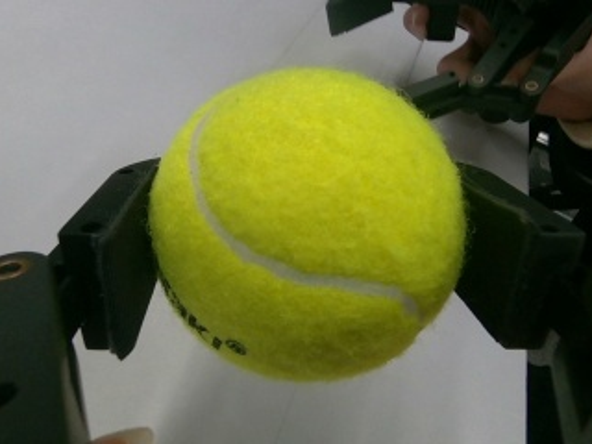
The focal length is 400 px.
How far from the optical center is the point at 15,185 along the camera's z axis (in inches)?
7.02

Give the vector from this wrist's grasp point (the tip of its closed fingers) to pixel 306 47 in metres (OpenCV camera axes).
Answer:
(0.009, -0.130, 0.201)

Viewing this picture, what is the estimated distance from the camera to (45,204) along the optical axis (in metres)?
0.178

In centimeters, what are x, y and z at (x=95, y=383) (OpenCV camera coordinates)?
(-7.7, 6.2, 14.8)

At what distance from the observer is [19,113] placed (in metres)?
0.199

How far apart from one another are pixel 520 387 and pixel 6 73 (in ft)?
1.043

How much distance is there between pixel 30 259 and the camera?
2.84 inches

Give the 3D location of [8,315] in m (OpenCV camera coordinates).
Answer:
(-0.045, 0.015, 0.059)

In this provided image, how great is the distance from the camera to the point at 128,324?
8.3 cm

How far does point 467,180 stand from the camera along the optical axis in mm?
101

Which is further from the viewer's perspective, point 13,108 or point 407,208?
point 13,108

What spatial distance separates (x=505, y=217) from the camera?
0.086 meters

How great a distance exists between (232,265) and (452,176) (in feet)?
0.160

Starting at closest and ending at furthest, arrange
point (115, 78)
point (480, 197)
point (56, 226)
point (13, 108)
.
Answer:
point (480, 197) < point (56, 226) < point (13, 108) < point (115, 78)

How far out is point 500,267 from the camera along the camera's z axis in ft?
0.289

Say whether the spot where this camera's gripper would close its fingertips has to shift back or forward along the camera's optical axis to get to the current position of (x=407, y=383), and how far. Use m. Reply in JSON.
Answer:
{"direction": "forward", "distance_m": 0.081}

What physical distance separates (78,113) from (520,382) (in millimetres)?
270

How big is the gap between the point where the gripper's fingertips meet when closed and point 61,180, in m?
0.137

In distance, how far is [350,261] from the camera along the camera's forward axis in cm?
7.3

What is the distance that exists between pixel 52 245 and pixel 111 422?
3.12 inches

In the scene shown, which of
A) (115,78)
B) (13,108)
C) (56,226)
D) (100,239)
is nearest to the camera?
(100,239)

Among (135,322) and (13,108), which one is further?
(13,108)

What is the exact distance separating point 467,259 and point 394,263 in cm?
3.5

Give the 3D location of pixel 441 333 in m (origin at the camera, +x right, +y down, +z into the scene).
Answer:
(0.074, 0.057, 0.209)

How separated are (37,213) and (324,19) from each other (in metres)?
0.273

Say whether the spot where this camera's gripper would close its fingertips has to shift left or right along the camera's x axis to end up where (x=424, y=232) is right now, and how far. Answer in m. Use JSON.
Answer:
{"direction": "right", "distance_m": 0.026}
